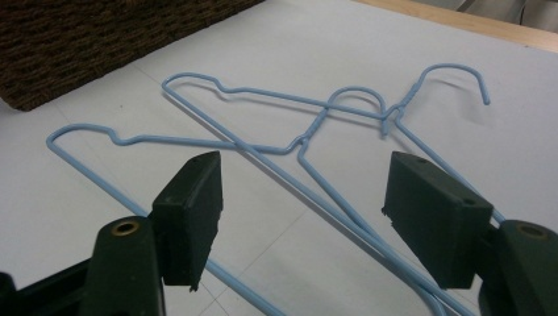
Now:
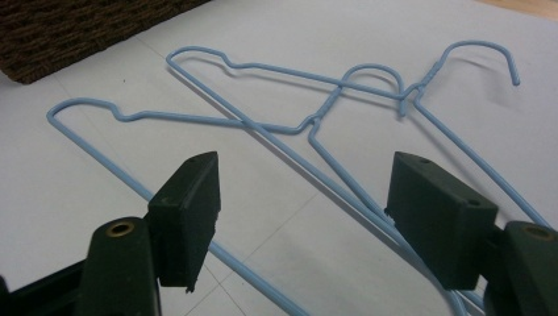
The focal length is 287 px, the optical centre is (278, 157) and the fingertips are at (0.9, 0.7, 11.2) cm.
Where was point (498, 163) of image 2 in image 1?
[474, 177]
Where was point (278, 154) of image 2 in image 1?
[269, 173]
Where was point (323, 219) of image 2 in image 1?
[312, 234]
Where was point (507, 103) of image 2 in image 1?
[480, 120]
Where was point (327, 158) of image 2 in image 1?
[315, 176]
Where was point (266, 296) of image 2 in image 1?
[260, 310]
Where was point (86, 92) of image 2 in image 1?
[84, 118]
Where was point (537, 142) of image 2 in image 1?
[508, 157]
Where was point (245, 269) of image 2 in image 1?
[239, 284]
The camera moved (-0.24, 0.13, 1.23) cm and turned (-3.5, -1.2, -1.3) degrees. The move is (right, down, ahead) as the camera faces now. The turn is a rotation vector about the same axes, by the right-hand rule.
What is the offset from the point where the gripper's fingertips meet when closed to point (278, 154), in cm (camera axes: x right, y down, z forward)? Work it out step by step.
In image 1: (269, 173)
Lens distortion: small
With the camera's turn undone = (269, 173) rotated by (3.5, 1.2, 1.3) degrees = (275, 155)
Parallax in x = 275 − 278 = -3 px, too small to triangulate
Depth by eye ≈ 20.5 cm
Right of the camera = (x − centre x) × depth / focal length = (278 − 278) × 20.5 / 287 = 0.0 cm
Down from the camera = (y − centre y) × depth / focal length = (154 − 157) × 20.5 / 287 = -0.2 cm
Offset = (right, down, depth) − fingertips = (0.0, -0.2, 20.5) − (0.9, 0.7, 11.2) = (-0.9, -0.9, 9.3) cm
If I closed now, would that point be between the fingertips? no
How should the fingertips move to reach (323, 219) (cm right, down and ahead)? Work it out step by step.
In image 1: (312, 234)
Lens distortion: small
With the camera's turn undone = (312, 234) rotated by (3.5, 1.2, 1.3) degrees = (316, 216)
Parallax in x = 316 − 323 = -7 px, too small to triangulate
Depth by eye ≈ 17.2 cm
Right of the camera = (x − centre x) × depth / focal length = (323 − 278) × 17.2 / 287 = 2.7 cm
Down from the camera = (y − centre y) × depth / focal length = (219 − 157) × 17.2 / 287 = 3.7 cm
Offset = (right, down, depth) − fingertips = (2.7, 3.7, 17.2) − (0.9, 0.7, 11.2) = (1.8, 3.0, 6.0) cm
If I closed now, would that point be between the fingertips? no
